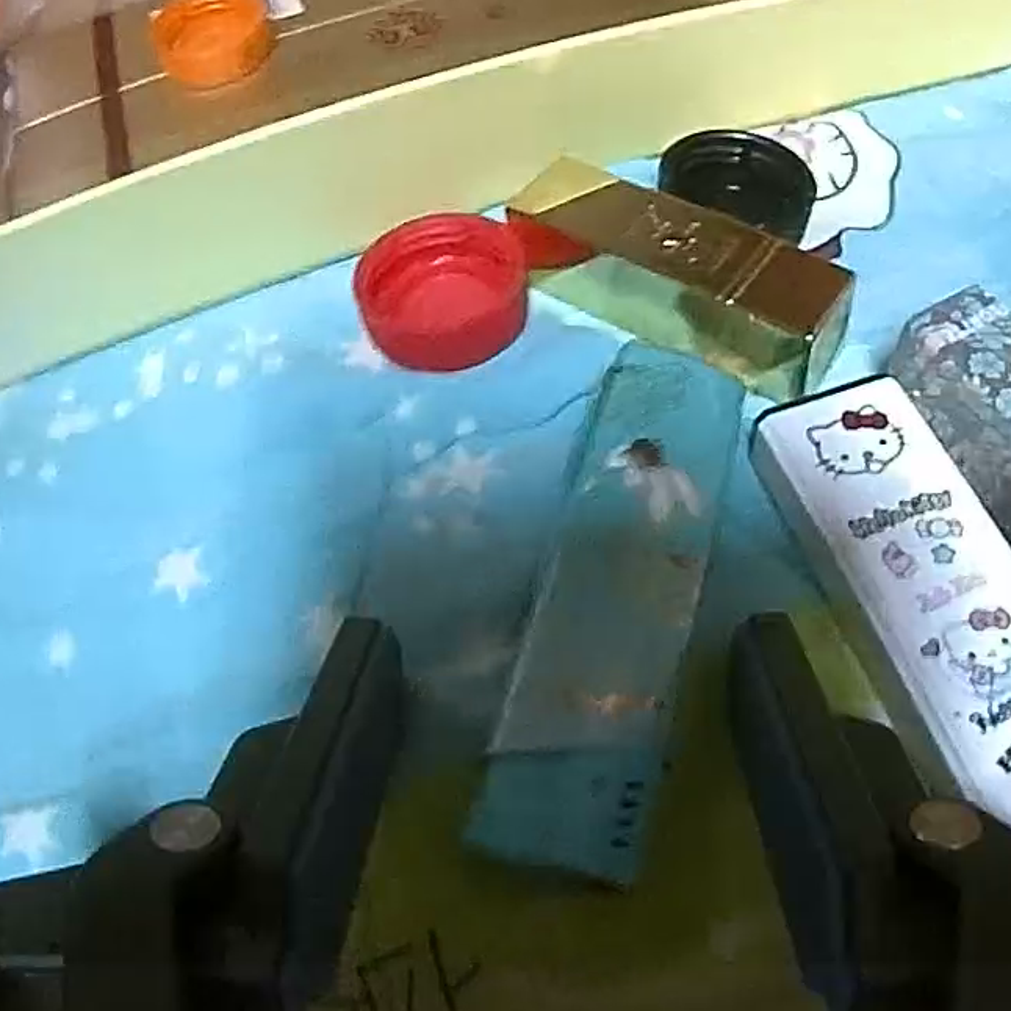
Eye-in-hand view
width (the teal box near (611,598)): 2.1 centimeters
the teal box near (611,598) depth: 12.2 centimeters
